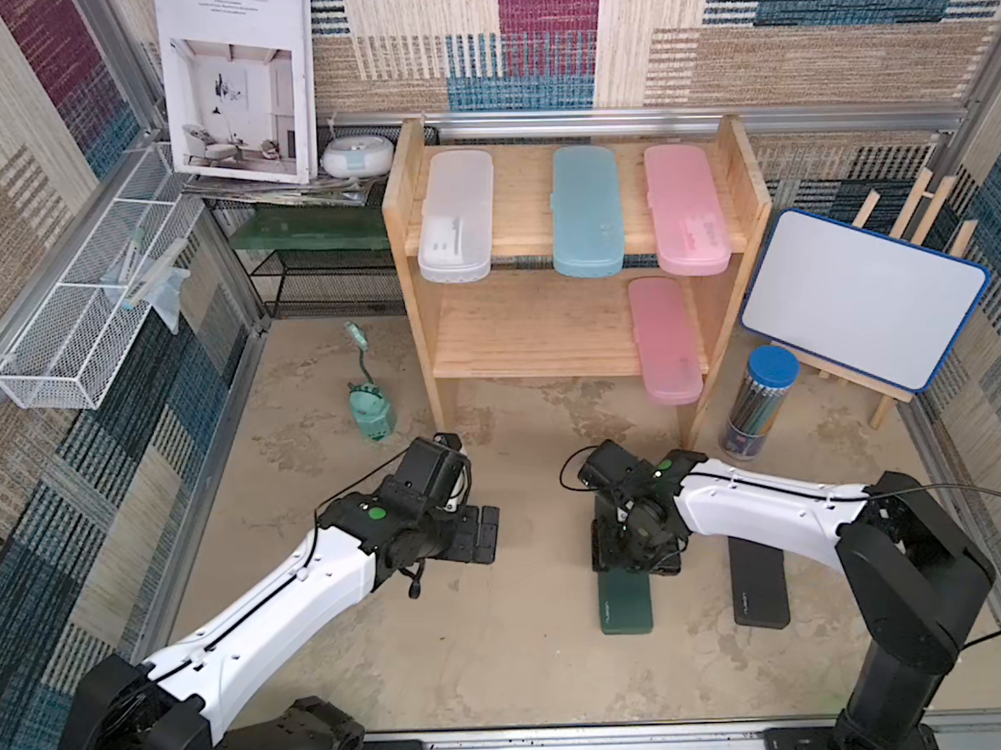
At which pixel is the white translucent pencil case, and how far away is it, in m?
(458, 215), 0.702 m
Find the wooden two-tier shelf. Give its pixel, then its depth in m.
(556, 262), 0.662 m
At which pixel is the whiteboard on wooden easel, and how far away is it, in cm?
(803, 299), 96.7 cm
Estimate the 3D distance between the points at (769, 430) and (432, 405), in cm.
50.8
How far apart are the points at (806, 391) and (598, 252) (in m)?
0.621
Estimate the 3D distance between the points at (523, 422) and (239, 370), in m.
0.558
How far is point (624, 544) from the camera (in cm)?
79.1
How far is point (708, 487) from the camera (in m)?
0.619
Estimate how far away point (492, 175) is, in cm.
76.2
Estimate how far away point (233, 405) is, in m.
1.172
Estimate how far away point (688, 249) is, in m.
0.663
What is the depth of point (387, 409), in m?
1.028
